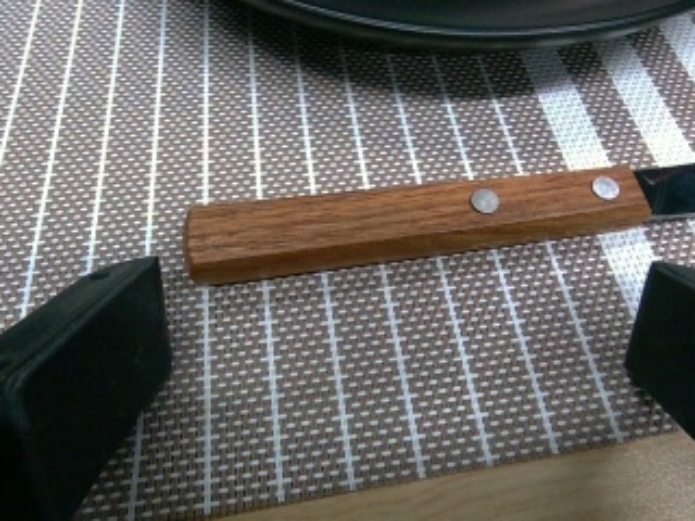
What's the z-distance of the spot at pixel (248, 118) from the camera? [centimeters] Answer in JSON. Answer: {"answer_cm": 12.3}
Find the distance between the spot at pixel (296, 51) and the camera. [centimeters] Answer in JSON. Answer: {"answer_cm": 13.4}
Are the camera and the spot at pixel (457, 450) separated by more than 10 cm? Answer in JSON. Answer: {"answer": false}
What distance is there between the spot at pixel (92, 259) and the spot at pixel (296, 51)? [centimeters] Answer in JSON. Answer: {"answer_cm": 7.9}
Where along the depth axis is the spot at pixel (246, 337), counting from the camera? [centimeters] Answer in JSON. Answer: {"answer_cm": 9.7}
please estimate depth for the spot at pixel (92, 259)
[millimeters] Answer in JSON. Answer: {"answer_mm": 105}
